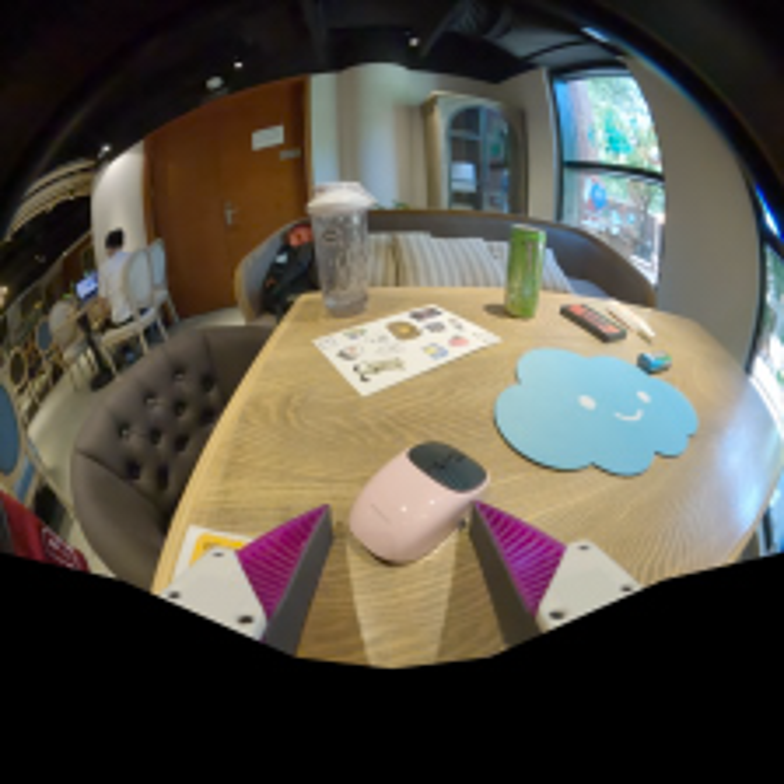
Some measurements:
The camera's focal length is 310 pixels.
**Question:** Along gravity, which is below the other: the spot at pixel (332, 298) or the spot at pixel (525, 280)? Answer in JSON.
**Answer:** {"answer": "spot at pixel (332, 298)"}

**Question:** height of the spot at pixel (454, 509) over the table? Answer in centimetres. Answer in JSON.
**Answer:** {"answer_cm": 2.4}

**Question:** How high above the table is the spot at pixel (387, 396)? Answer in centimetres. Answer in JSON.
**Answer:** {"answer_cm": 0.0}

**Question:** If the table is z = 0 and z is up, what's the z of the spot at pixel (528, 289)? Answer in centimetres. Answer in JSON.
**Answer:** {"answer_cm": 5.0}

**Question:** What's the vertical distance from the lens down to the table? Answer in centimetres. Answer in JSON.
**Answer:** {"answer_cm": 19.2}

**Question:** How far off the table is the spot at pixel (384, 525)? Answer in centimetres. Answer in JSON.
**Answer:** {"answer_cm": 2.4}

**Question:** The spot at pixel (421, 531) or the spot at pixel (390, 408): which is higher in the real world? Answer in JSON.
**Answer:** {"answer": "spot at pixel (421, 531)"}

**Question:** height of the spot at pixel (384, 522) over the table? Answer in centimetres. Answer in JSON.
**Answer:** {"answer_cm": 2.4}

